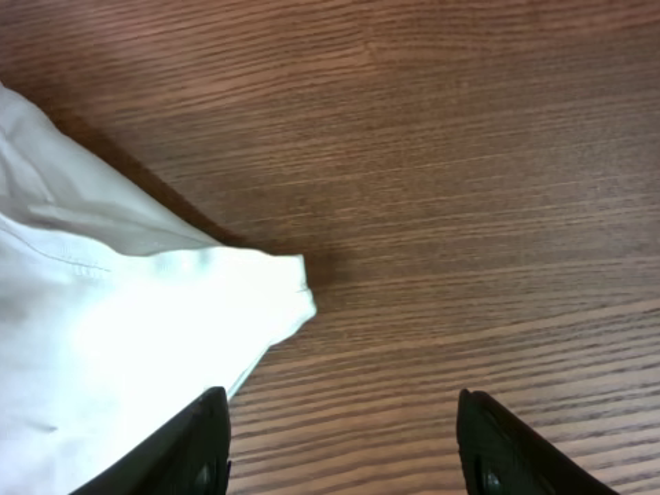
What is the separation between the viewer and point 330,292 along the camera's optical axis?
0.200m

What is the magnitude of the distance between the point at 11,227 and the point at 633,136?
25.8 cm

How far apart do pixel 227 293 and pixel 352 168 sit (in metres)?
0.075

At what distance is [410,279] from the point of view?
197mm

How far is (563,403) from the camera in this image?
0.197 metres

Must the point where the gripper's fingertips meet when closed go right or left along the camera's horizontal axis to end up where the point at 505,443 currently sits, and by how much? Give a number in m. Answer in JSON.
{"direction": "right", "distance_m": 0.023}

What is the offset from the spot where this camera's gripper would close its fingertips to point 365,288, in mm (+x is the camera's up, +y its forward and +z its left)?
(17, 104, -11)

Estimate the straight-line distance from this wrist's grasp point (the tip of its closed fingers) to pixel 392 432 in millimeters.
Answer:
122

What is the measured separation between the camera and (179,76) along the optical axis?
19.7 cm

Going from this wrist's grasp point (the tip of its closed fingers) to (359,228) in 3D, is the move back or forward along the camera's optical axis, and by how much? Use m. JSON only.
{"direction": "forward", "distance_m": 0.102}

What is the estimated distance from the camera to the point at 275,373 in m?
0.204

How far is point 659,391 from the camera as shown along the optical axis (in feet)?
0.638

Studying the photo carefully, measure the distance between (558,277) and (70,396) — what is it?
21.9 cm

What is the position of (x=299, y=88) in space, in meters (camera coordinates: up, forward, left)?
(0.069, 0.194, 0.013)

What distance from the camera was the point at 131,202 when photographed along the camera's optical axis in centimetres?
18.2

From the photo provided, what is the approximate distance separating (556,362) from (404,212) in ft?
0.318

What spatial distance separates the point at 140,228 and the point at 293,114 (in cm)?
7.9

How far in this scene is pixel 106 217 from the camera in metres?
0.179

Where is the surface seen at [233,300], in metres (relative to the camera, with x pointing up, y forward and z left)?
(-0.021, 0.177, 0.038)

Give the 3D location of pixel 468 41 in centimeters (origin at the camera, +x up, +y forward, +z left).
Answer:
(8.9, 18.8, -6.0)

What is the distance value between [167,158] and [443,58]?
12.8cm

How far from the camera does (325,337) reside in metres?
0.202
